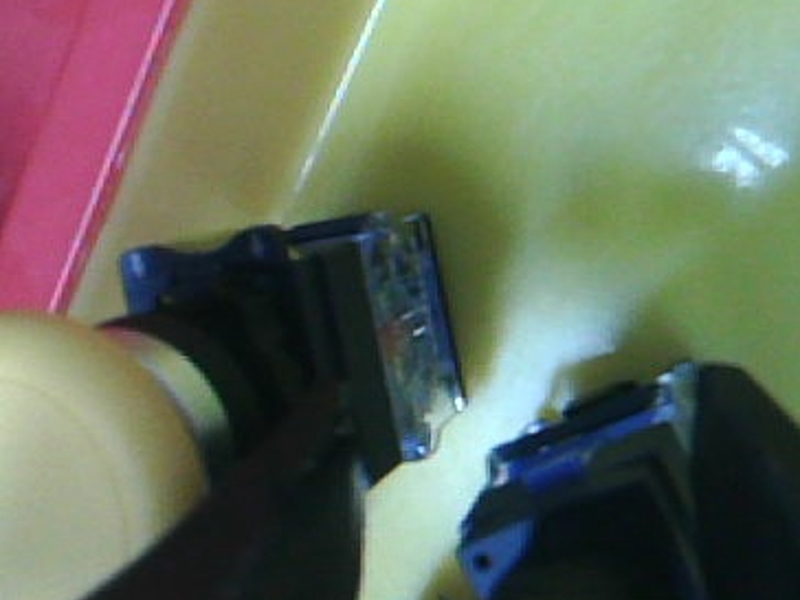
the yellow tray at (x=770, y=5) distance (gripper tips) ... 3 inches
